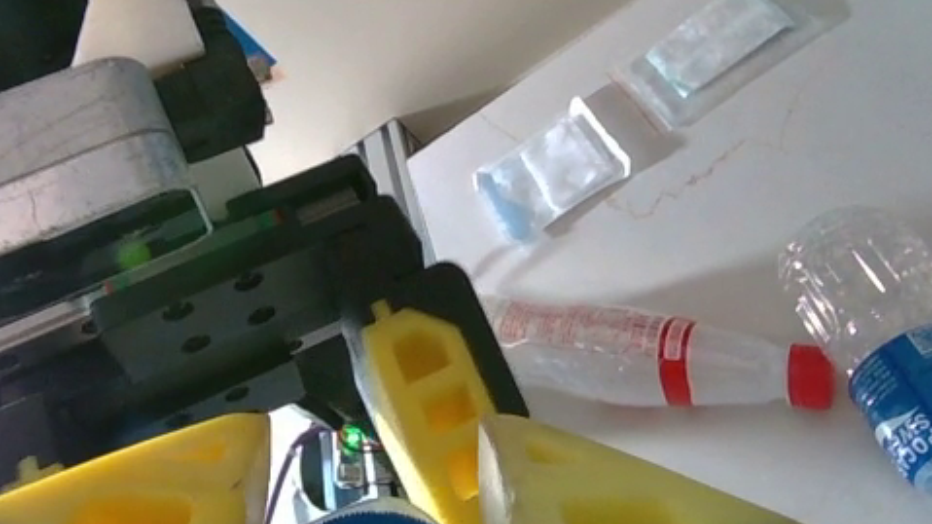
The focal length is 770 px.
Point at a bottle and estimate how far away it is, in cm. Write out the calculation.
Location: (609, 355)
Opposite edges: (654, 403), (660, 316)
Apparent size = √((660 − 654)² + (403 − 316)²) = 87 px
True size ≈ 4.6 cm
Depth = focal length × true size ÷ apparent size = 770 × 4.6 ÷ 87 = 40.7 cm
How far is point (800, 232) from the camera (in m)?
0.434
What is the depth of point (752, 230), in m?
0.454
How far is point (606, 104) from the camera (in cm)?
58.8
